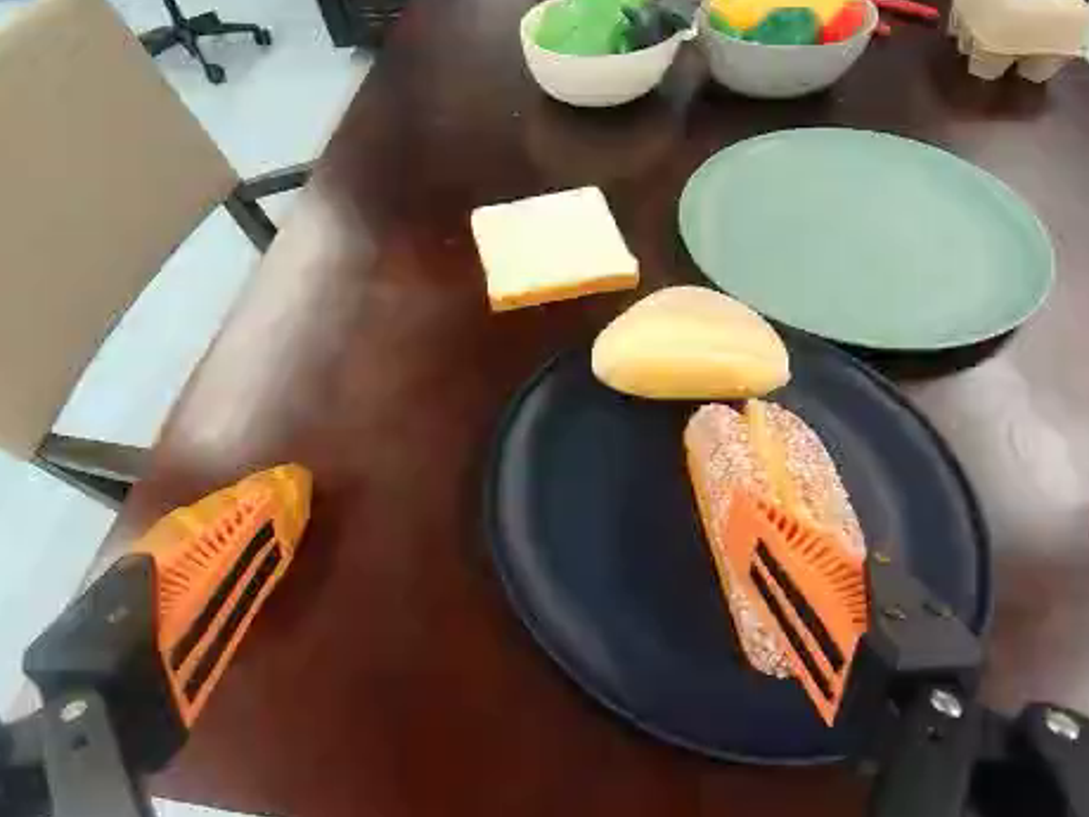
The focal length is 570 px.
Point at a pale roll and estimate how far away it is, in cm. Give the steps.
Position in the image: (687, 344)
Edge pixels: (595, 344), (784, 344)
Size in pixels = 784 - 595 = 189 px
Physical size ~ 10.7 cm
Depth = focal length * physical size / size in pixels = 570 * 10.7 / 189 = 32.3 cm
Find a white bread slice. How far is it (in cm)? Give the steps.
Position in the image: (555, 245)
Edge pixels: (481, 261), (620, 236)
Size in pixels = sqrt((620 - 481)**2 + (261 - 236)**2) = 141 px
Physical size ~ 11.0 cm
Depth = focal length * physical size / size in pixels = 570 * 11.0 / 141 = 44.5 cm
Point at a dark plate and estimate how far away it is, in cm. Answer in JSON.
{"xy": [593, 555], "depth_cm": 30.2}
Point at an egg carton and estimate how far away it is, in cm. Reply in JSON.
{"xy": [1023, 15], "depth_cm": 51.6}
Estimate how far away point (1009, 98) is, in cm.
53.2
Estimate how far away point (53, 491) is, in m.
1.248
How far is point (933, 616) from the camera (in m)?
0.118
